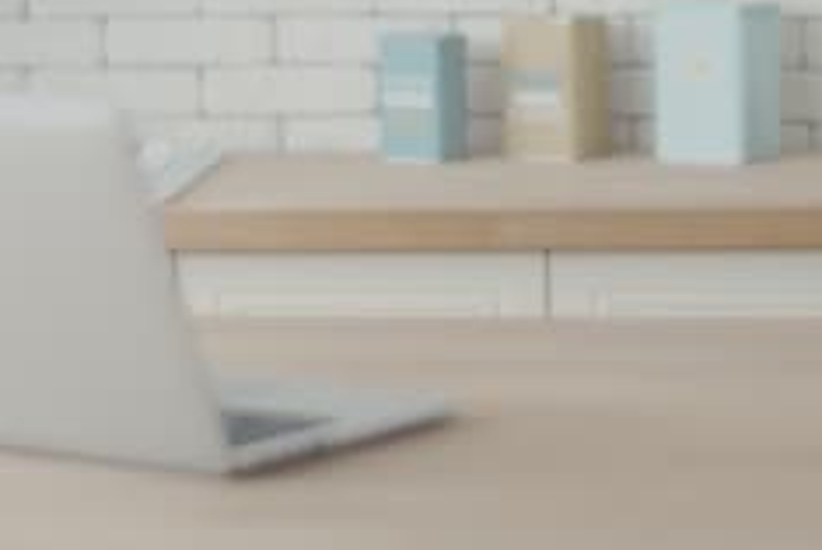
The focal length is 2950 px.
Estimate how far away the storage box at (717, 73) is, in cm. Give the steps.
Opposite edges: (717, 0), (717, 166)
Actual size ~ 24.2 cm
Size in pixels = 166 - 0 = 166 px
Distance from the camera = focal length * actual size / size in pixels = 2950 * 24.2 / 166 = 430.1 cm
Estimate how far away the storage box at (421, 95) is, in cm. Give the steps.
Opposite edges: (421, 29), (421, 161)
Actual size ~ 19.1 cm
Size in pixels = 161 - 29 = 132 px
Distance from the camera = focal length * actual size / size in pixels = 2950 * 19.1 / 132 = 426.9 cm
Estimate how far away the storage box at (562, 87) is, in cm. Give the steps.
Opposite edges: (555, 15), (555, 160)
Actual size ~ 21.2 cm
Size in pixels = 160 - 15 = 145 px
Distance from the camera = focal length * actual size / size in pixels = 2950 * 21.2 / 145 = 431.3 cm
